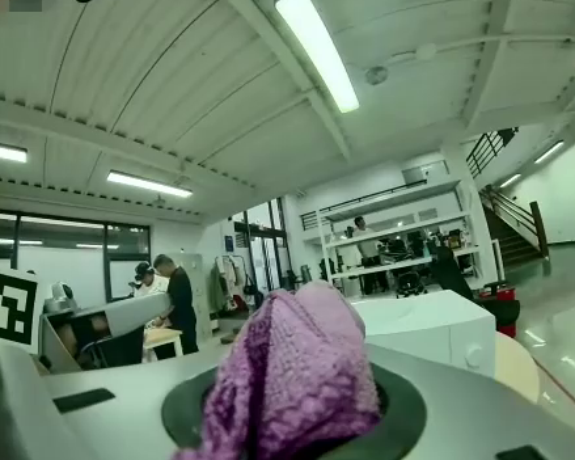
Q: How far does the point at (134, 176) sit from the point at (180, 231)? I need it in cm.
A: ~240.5 centimeters
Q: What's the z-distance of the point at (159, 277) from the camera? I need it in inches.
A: ~87.4 inches
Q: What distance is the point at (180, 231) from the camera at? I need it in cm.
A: ~433.9 centimeters
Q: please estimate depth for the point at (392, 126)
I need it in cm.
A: ~247.4 centimeters
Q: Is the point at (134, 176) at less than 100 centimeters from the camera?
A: no
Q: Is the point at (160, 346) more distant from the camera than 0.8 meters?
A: yes
